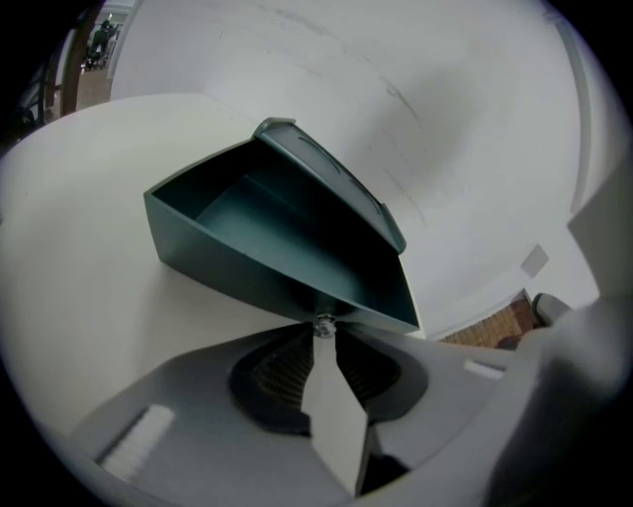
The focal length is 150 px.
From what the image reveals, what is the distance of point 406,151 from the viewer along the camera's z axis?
1.035ft

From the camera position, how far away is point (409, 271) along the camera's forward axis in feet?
2.16

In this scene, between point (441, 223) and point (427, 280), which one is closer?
point (441, 223)

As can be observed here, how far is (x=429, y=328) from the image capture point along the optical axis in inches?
42.22

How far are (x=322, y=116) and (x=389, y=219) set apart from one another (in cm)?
28.9

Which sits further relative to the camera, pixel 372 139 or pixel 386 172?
pixel 386 172

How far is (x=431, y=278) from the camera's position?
0.69 metres

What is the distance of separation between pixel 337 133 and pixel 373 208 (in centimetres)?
23.2

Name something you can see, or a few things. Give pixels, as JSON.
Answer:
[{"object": "drawer", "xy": [268, 239]}]

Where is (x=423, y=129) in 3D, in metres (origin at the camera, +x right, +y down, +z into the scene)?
(0.269, -0.314, 0.266)

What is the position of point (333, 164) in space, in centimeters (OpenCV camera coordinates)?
(2.5, -14.1, 21.9)

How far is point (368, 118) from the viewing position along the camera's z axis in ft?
0.90

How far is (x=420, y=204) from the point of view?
1.374 ft

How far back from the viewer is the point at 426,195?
39.4 centimetres

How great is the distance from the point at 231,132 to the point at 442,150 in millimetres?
512

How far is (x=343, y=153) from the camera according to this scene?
1.127 feet

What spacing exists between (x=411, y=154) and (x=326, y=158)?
286mm

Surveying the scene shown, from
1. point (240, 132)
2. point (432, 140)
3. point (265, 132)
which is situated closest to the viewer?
point (265, 132)
